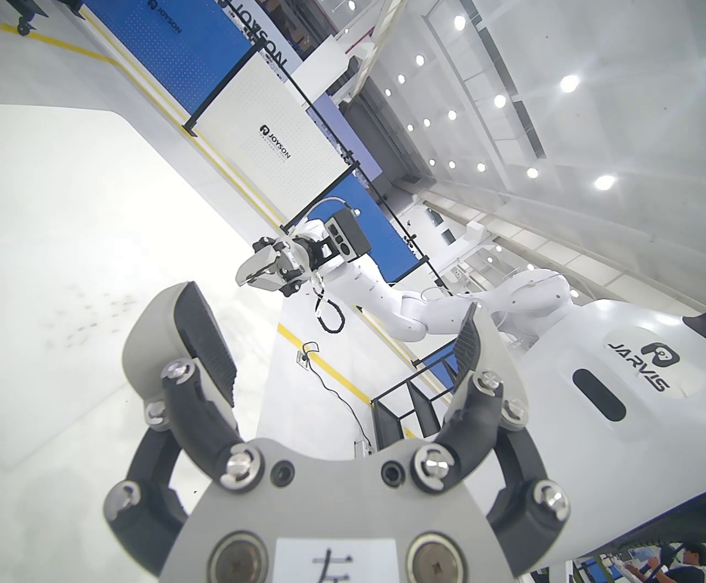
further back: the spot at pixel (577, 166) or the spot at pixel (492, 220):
The spot at pixel (492, 220).
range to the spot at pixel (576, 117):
380 cm.
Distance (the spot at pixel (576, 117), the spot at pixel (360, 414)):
538 cm.
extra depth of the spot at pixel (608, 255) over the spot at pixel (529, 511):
458 cm.
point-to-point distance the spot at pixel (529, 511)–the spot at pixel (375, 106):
890 cm.
